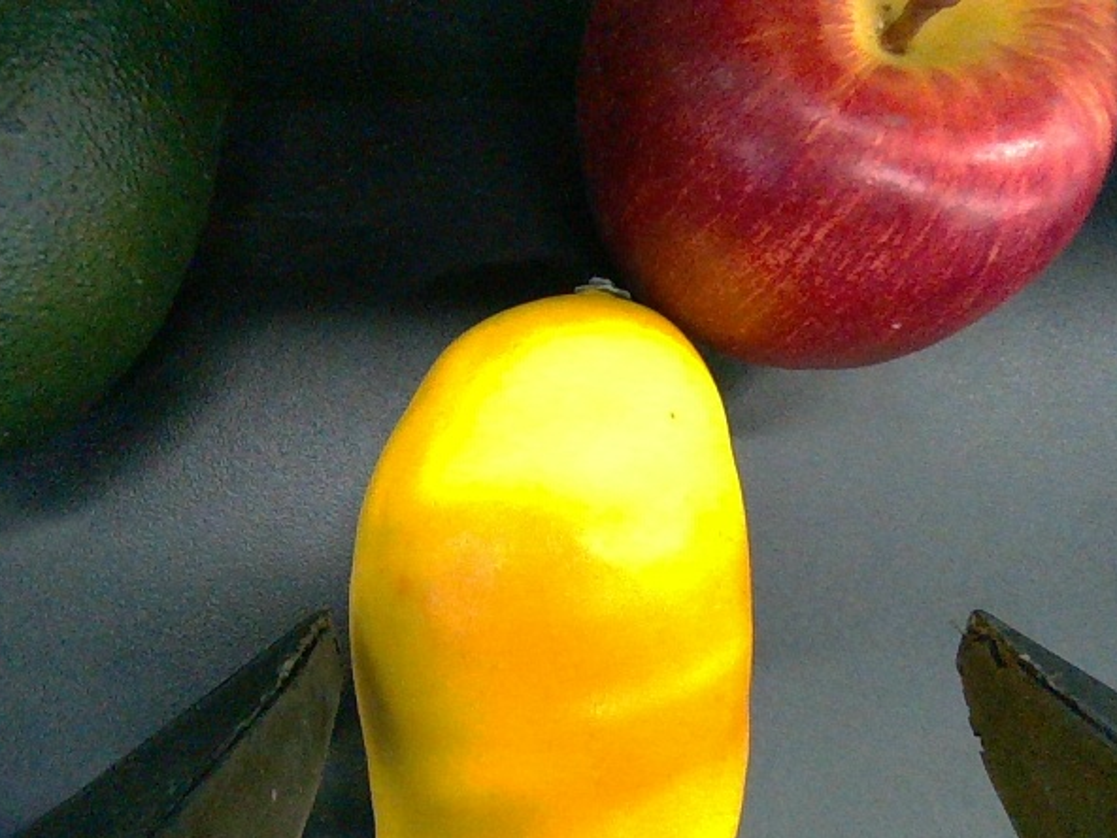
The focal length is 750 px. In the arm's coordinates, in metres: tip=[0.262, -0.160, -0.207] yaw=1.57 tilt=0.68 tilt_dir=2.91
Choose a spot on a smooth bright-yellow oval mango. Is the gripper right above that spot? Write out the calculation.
Smooth bright-yellow oval mango: pixel (553, 604)
Spot straight below the gripper: (633, 630)
Offset right in the image ≈ -0.013 m
Offset up in the image ≈ 0.004 m
Image right, in the arm's axes = (cos(yaw), sin(yaw)) = (cos(1.57), sin(1.57)) = (0.001, 1.000)
Image up, in the arm's axes = (-sin(yaw), cos(yaw)) = (-1.000, 0.001)
Move = offset right × image right + offset up × image up = -0.013 × (0.001, 1.000) + 0.004 × (-1.000, 0.001) = (-0.004, -0.013) m
New position = tip + move = (0.262, -0.160) + (-0.004, -0.013) = (0.258, -0.173) m
Length of the move = √((-0.004)² + (-0.013)²) = 0.014 m
Lined up (within 0.02 m)? 0.014 < 0.02, so yes
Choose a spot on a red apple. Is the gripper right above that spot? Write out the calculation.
Red apple: pixel (857, 168)
Spot straight below the gripper: (633, 630)
Offset right in the image ≈ 0.018 m
Offset up in the image ≈ 0.053 m
Image right, in the arm's axes = (cos(yaw), sin(yaw)) = (cos(1.57), sin(1.57)) = (0.001, 1.000)
Image up, in the arm's axes = (-sin(yaw), cos(yaw)) = (-1.000, 0.001)
Move = offset right × image right + offset up × image up = 0.018 × (0.001, 1.000) + 0.053 × (-1.000, 0.001) = (-0.053, 0.018) m
New position = tip + move = (0.262, -0.160) + (-0.053, 0.018) = (0.209, -0.142) m
Length of the move = √((-0.053)² + 0.018²) = 0.056 m
Lined up (within 0.02 m)? 0.056 ≥ 0.02, so no
